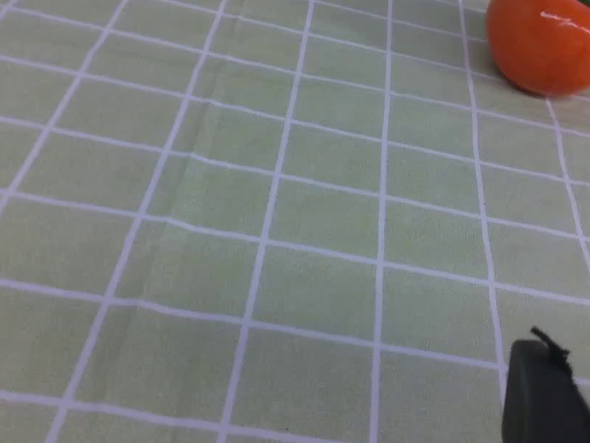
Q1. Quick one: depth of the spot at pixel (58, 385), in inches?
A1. Looks like 7.9 inches.

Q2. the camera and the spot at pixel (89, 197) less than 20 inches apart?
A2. yes

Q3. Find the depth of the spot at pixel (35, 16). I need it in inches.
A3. About 13.0 inches.

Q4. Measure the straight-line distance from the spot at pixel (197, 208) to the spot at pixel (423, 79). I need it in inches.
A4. About 6.3 inches, straight-line.

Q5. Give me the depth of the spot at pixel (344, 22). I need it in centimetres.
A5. About 37.8 centimetres from the camera.

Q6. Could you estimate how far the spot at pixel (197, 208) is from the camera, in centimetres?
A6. I'd say 26.0 centimetres.

